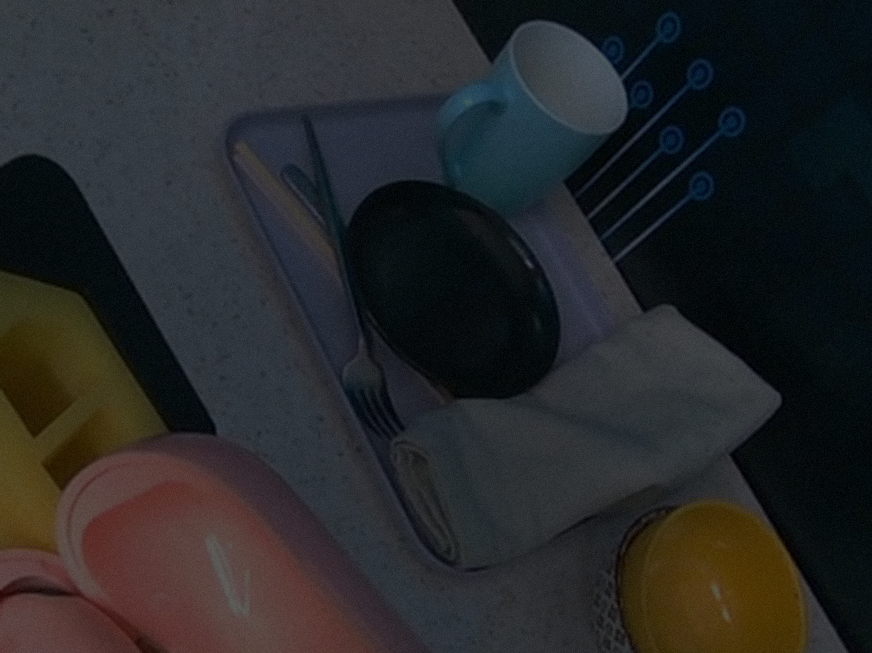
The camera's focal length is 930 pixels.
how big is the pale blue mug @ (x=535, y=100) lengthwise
about 0.116 m

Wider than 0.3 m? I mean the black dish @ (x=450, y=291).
nope

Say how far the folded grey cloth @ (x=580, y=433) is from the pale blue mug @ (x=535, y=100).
about 0.188 m

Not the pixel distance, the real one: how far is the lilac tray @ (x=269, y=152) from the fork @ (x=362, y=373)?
about 0.153 m

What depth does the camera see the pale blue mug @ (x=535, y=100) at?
about 0.520 m

